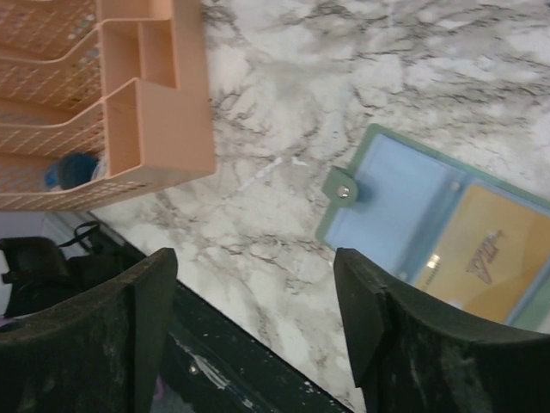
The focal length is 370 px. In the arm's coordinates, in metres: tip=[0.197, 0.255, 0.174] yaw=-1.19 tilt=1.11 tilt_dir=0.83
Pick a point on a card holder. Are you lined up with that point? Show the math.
Card holder: pixel (484, 244)
Where the gripper would land, going straight down: (401, 243)
Gap right in the picture: about 0.053 m
Gap up in the picture: about -0.001 m
Picture right, in the arm's axes = (cos(yaw), sin(yaw)) = (cos(-1.19), sin(-1.19)) = (0.372, -0.928)
Picture up, in the arm's axes = (-sin(yaw), cos(yaw)) = (0.928, 0.372)
Move = gap right * picture right + gap up * picture up = 0.053 * (0.372, -0.928) + (-0.001) * (0.928, 0.372) = (0.019, -0.050) m
Goal = tip + move = (0.197, 0.255) + (0.019, -0.050) = (0.216, 0.205) m
Distance to move = sqrt(0.019^2 + (-0.050)^2) = 0.053 m
Lined up (within 0.02 m)? 0.053 >= 0.02, so no
